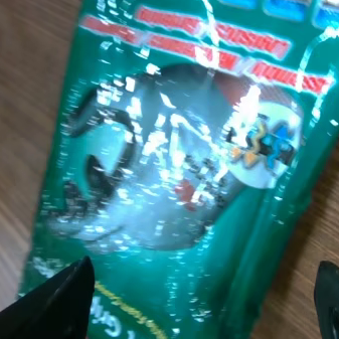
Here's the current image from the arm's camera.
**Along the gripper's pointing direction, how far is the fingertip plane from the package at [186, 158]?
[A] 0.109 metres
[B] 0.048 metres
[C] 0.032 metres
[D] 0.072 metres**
[B]

